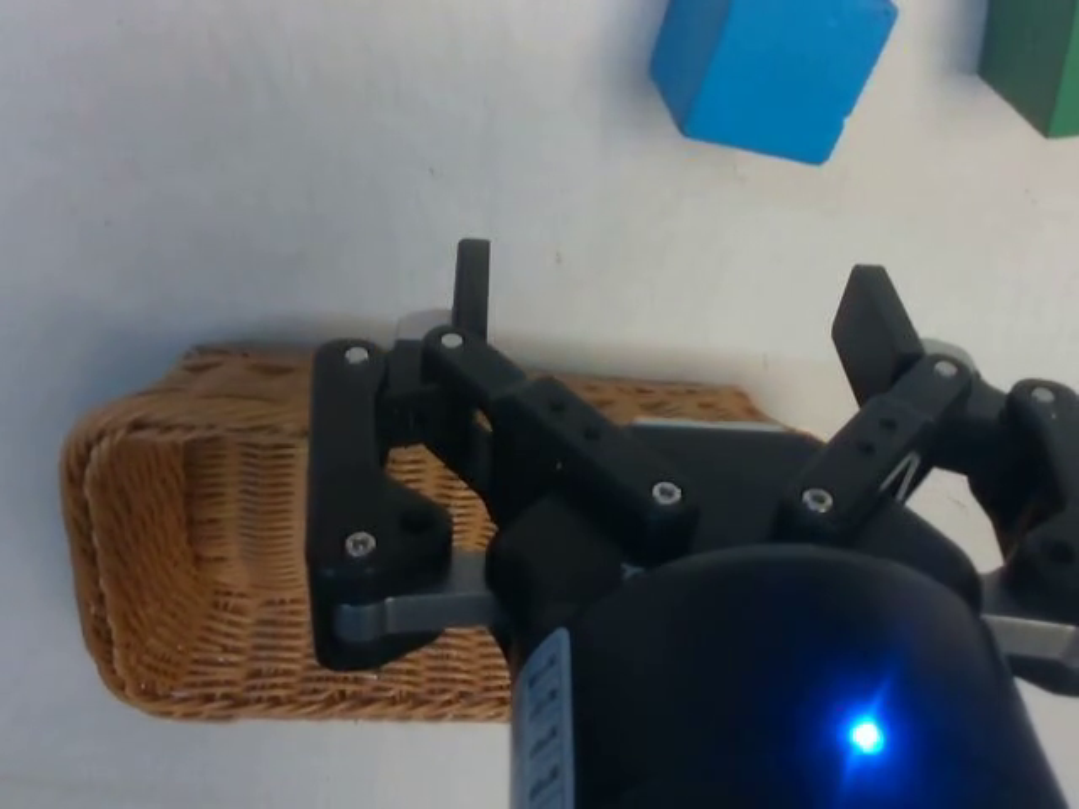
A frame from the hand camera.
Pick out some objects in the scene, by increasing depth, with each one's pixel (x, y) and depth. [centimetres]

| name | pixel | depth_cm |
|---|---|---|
| blue block | [778, 78] | 28.9 |
| brown wicker basket | [182, 496] | 42.3 |

